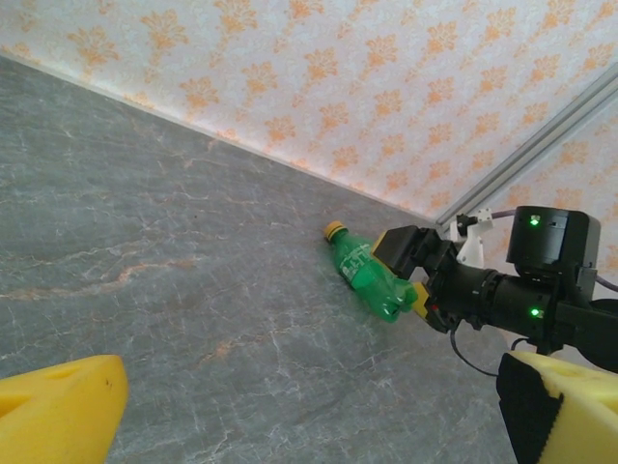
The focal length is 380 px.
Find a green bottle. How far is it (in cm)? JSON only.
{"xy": [389, 295], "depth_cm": 47.2}
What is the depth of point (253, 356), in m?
0.369
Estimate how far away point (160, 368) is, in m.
0.313
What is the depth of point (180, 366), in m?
0.323
